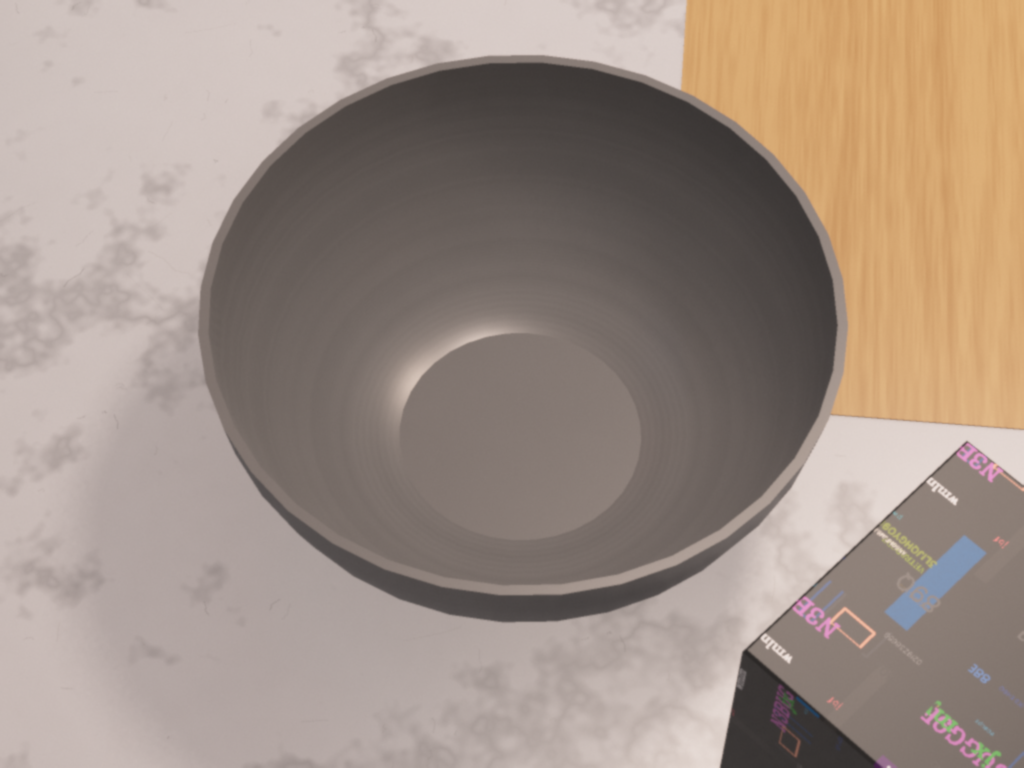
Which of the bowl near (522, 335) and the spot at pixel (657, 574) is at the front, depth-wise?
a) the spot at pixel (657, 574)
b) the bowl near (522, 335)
a) the spot at pixel (657, 574)

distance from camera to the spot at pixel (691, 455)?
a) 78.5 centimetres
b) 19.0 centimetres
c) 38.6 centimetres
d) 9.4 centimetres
a) 78.5 centimetres

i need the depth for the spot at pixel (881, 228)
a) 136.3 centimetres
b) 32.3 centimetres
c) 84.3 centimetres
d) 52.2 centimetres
c) 84.3 centimetres

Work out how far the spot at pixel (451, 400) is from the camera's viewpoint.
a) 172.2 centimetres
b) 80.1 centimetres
b) 80.1 centimetres

